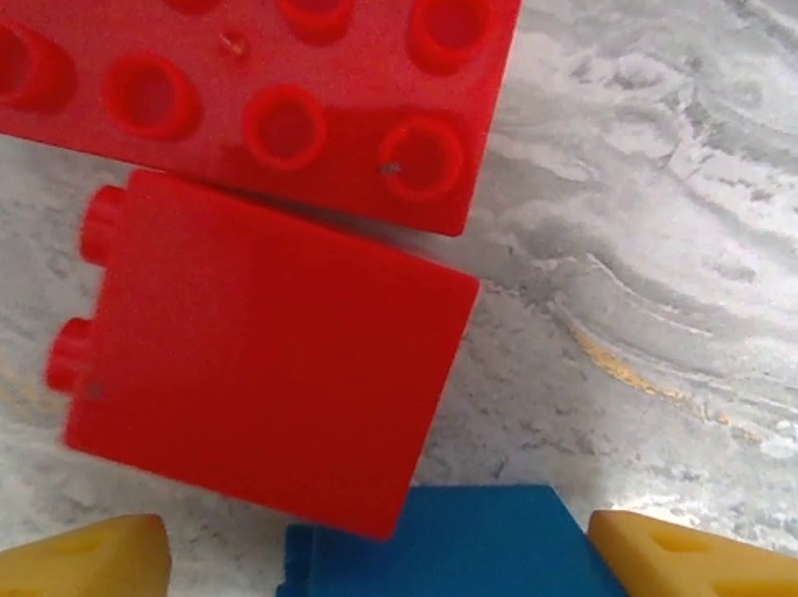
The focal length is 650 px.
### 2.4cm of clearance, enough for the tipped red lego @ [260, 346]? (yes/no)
No

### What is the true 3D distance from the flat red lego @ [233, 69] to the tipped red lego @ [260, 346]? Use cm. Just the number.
3.2

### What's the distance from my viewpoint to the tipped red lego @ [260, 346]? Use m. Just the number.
0.069

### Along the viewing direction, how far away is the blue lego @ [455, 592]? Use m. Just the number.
0.073

